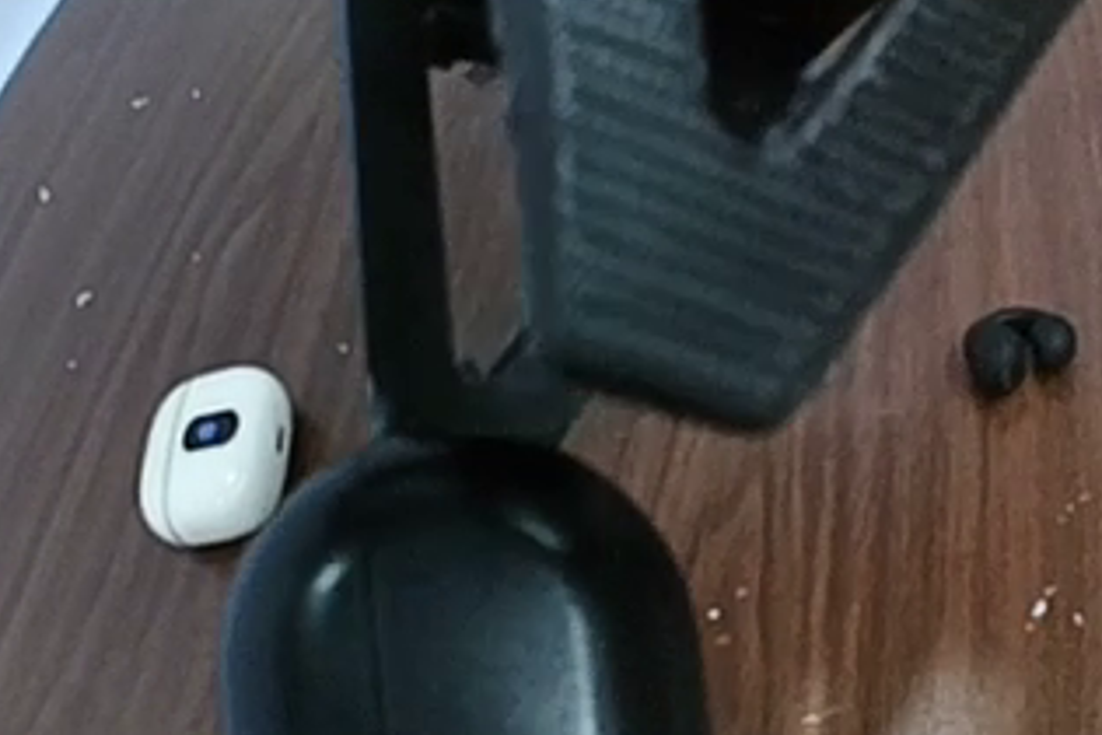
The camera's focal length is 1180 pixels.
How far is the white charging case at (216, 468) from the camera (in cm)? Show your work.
True size ≈ 5.1 cm
Edges: (216, 372), (216, 544)
Apparent size = 544 − 372 = 172 px
Distance from the camera = focal length × true size ÷ apparent size = 1180 × 5.1 ÷ 172 = 35.0 cm
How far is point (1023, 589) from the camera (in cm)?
22.8
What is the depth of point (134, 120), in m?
0.493
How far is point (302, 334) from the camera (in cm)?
36.7
